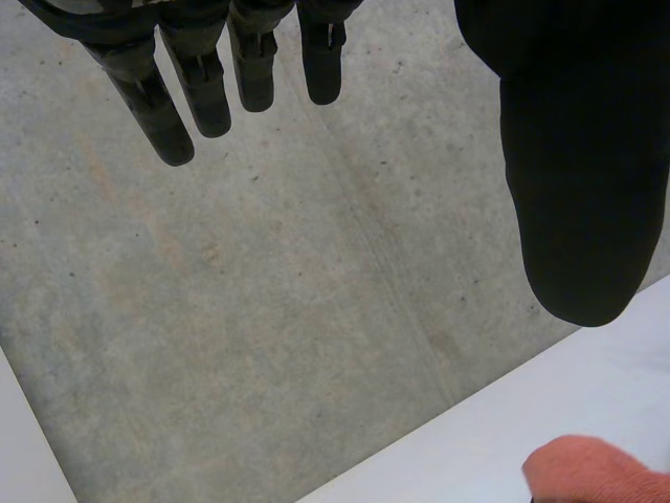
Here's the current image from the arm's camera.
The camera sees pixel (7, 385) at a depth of 57.1 cm.
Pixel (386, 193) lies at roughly 70.4 cm from the camera.
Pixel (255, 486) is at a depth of 63.5 cm.
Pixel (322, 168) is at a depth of 68.8 cm.
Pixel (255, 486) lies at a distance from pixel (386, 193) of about 51.6 cm.
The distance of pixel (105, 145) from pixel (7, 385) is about 37.2 cm.
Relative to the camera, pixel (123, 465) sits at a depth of 60.5 cm.
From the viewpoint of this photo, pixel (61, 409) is 59.5 cm away.
